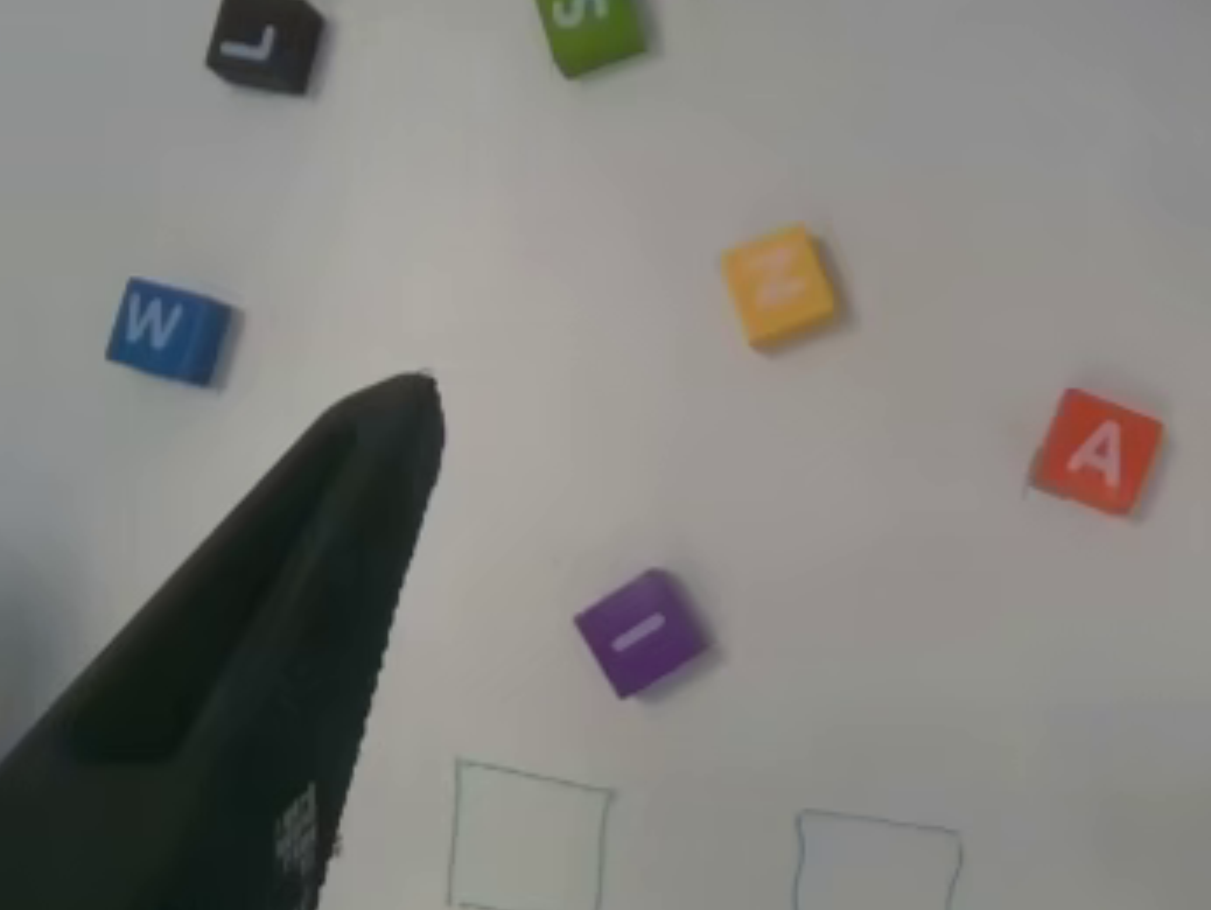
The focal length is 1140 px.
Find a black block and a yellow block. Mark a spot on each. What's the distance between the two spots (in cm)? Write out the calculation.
Black block: pixel (267, 33), depth ≈ 37.8 cm
Yellow block: pixel (771, 267), depth ≈ 35.2 cm
Difference across the image ≈ 18.8 cm
Depth difference = 37.8 − 35.2 = 2.6 cm
Straight-line distance = √(difference across the image² + depth difference²) = √(18.8² + 2.6²) = 19.0 cm
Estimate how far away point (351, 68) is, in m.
0.391
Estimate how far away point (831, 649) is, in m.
0.354
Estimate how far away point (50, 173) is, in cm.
40.1
